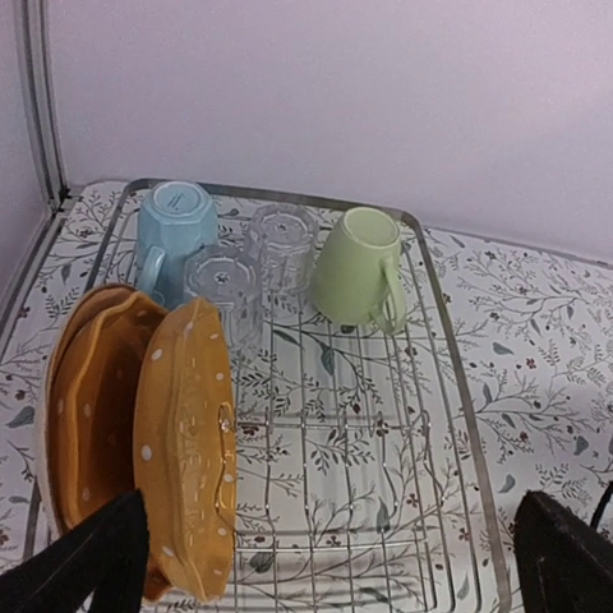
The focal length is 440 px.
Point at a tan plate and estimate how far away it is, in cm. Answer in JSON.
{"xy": [179, 388], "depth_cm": 19.0}
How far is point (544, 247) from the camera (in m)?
0.705
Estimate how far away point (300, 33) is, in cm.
42.7
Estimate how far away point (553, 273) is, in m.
0.654
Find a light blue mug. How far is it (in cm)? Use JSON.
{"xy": [176, 213], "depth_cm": 34.2}
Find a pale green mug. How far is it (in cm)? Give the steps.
Position in the image: (355, 287)
Edge pixels: (353, 325), (375, 208)
Apparent size = sqrt((375 - 353)**2 + (325 - 208)**2) = 119 px
True size ~ 12.1 cm
Distance from the camera = focal length * true size / apparent size = 440 * 12.1 / 119 = 44.7 cm
